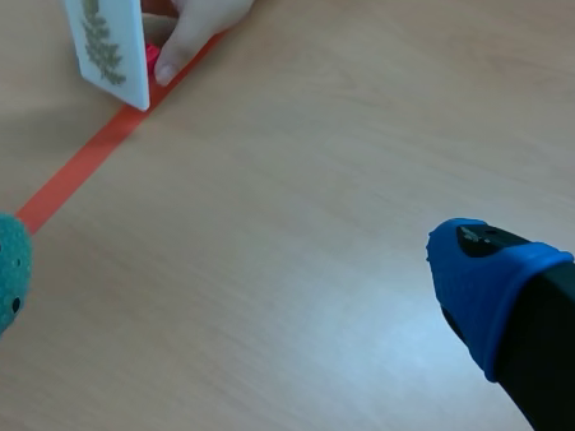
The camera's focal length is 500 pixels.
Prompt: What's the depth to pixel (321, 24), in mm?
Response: 450 mm.

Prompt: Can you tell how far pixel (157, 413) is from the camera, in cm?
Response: 27.1 cm.

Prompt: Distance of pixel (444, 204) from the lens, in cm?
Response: 36.4 cm.

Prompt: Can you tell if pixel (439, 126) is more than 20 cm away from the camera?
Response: Yes.

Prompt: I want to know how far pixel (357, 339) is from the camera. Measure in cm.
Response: 30.6 cm.

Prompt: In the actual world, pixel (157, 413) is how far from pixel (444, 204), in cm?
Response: 23.9 cm.

